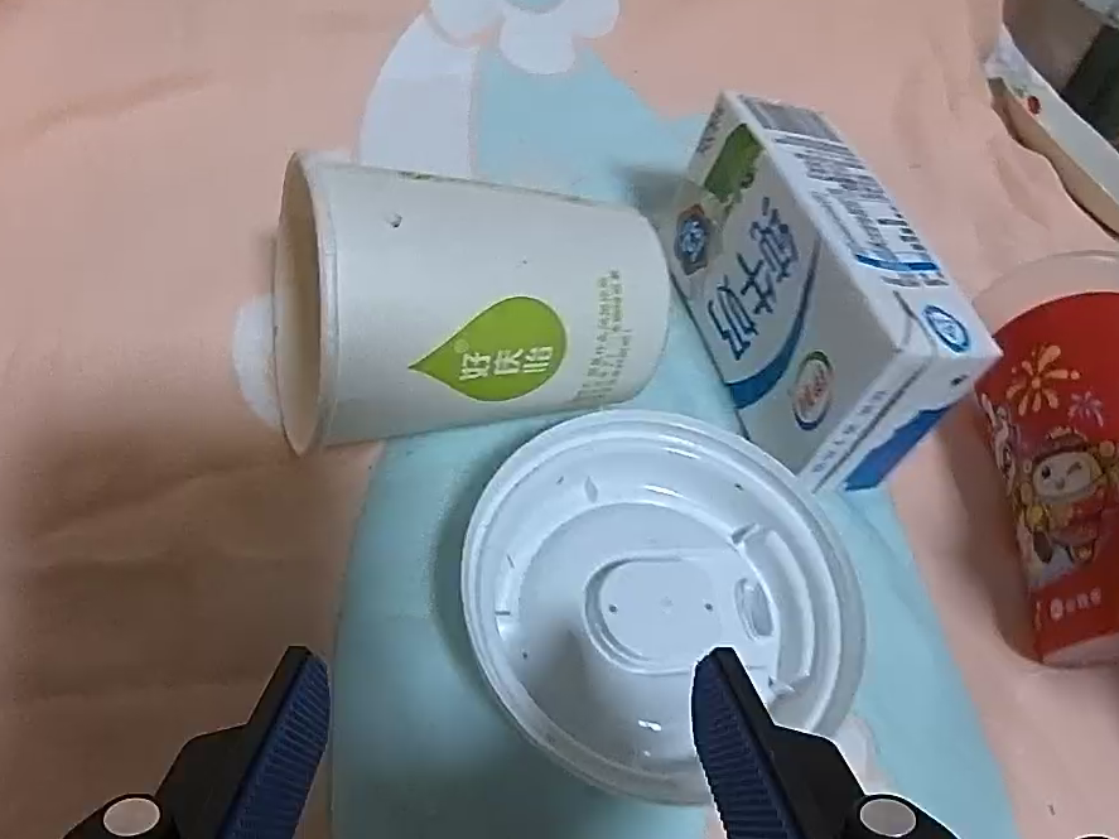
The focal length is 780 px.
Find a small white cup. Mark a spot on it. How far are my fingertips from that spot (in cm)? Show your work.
Where the fingertips would meet: pixel (511, 669), depth ≈ 13.1 cm
Small white cup: pixel (433, 303), depth ≈ 14.7 cm
Ahead = object depth - fingertip depth = 14.7 - 13.1 = 1.6 cm
Right of the fingertips ≈ -1.5 cm
Down from the fingertips ≈ -6.6 cm
Straight-line distance = √(ahead² + right² + down²) = √(1.6² + (-1.5)² + (-6.6)²) = 7.0 cm
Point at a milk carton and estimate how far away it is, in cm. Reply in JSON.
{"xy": [839, 337], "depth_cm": 17.4}
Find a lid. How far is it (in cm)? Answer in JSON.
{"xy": [630, 543], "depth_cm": 19.0}
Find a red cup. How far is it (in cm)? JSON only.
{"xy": [1085, 372], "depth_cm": 18.7}
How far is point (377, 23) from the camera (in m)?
0.278
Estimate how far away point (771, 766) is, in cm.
8.8
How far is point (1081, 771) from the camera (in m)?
0.180
